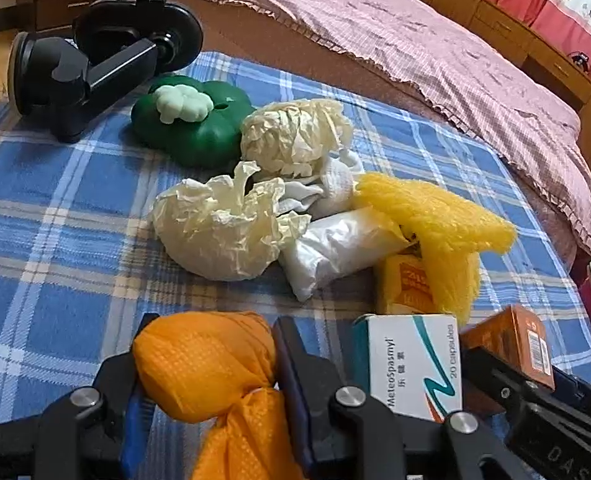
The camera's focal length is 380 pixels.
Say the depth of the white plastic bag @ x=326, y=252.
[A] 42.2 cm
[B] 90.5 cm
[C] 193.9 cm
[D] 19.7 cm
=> [D]
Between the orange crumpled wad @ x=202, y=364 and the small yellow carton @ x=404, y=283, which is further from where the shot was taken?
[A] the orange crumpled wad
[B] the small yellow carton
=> [B]
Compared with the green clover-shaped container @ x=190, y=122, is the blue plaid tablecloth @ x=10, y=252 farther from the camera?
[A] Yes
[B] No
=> [B]
